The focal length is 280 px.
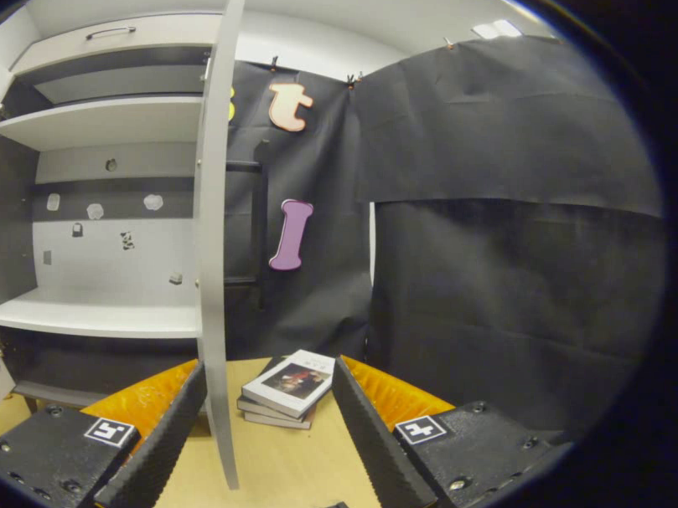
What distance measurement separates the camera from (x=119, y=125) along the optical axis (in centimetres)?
33.5

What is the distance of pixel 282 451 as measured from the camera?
1.496 feet

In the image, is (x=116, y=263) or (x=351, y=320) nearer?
(x=116, y=263)

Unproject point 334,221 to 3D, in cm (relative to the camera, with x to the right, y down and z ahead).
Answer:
(-1.4, -14.8, 107.2)

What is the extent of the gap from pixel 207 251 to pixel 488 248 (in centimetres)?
77.4

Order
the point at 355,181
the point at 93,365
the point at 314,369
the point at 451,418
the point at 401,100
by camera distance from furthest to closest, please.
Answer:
the point at 355,181 → the point at 401,100 → the point at 314,369 → the point at 93,365 → the point at 451,418

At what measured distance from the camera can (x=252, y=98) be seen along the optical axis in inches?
34.51

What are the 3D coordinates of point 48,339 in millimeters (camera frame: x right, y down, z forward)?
(-679, 249, 317)

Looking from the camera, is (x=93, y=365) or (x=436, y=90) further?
(x=436, y=90)

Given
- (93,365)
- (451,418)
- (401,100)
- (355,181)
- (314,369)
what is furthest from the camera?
(355,181)

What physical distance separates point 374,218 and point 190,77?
0.88 m

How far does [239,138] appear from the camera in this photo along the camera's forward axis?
86.3cm

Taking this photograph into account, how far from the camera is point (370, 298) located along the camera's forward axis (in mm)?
1162

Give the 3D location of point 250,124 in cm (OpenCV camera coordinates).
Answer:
(-30.8, -57.7, 88.1)

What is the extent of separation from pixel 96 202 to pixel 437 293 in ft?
3.33

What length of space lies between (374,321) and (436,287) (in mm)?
380

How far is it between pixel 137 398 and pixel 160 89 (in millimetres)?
769

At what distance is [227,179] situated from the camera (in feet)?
2.78

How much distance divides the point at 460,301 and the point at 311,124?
940 mm

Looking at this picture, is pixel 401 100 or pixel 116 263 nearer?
pixel 116 263

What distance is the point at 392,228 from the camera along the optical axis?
977mm

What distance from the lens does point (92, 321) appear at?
11.94 inches

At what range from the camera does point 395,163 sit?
0.92 m
